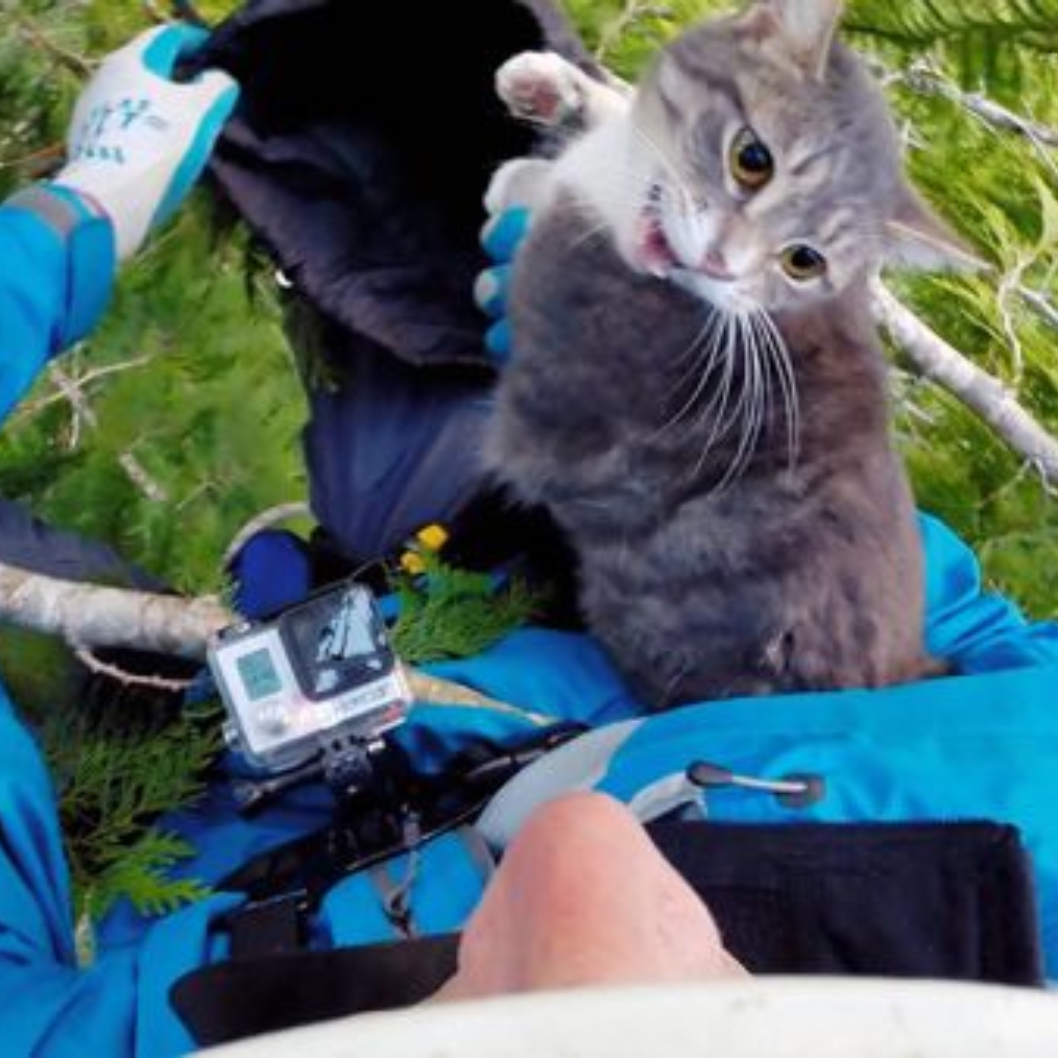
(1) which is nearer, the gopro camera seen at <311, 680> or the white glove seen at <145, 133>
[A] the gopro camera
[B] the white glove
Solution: [A] the gopro camera
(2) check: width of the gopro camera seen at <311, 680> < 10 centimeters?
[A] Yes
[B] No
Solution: [A] Yes
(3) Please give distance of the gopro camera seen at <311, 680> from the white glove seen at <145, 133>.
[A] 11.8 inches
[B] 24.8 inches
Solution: [A] 11.8 inches
